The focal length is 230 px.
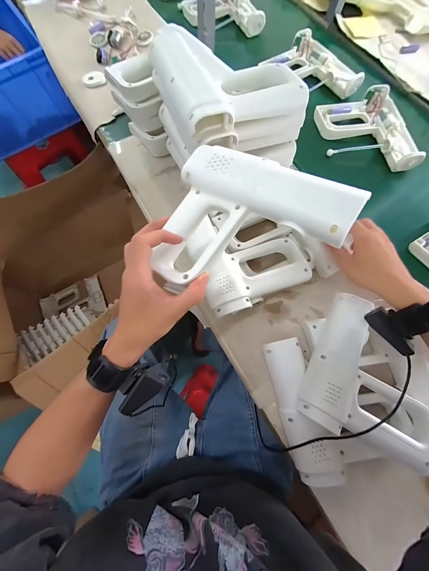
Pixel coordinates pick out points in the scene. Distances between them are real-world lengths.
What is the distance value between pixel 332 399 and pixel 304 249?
0.247m

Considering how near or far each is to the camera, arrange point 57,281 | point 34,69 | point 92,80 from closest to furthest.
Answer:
point 92,80, point 34,69, point 57,281

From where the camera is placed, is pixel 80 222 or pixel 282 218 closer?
pixel 282 218

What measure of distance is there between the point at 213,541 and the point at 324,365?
0.862 ft

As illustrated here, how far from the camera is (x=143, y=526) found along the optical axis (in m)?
0.337

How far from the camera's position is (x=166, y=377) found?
28.5 centimetres

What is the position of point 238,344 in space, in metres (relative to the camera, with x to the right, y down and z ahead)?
(0.043, 0.104, 0.414)

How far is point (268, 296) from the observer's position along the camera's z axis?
43.9 cm

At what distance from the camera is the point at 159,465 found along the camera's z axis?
45.4 cm

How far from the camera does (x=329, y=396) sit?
33.3 centimetres

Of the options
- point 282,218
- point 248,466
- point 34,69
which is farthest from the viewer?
point 34,69

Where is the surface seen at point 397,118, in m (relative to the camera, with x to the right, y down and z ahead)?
(0.421, -0.385, 0.539)

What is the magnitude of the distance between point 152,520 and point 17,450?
215 mm

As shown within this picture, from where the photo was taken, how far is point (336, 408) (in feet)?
1.081

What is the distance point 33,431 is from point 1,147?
108.2 cm

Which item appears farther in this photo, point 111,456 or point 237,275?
point 111,456

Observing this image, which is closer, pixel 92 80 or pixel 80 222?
pixel 92 80

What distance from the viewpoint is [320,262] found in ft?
1.351

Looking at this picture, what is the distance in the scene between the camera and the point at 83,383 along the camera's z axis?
27.1 centimetres

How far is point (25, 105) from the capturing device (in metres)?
0.799

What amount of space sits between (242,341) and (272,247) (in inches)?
6.89

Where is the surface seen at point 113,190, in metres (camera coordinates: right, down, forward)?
(-0.416, -0.392, 0.969)

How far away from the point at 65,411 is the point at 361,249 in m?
0.445
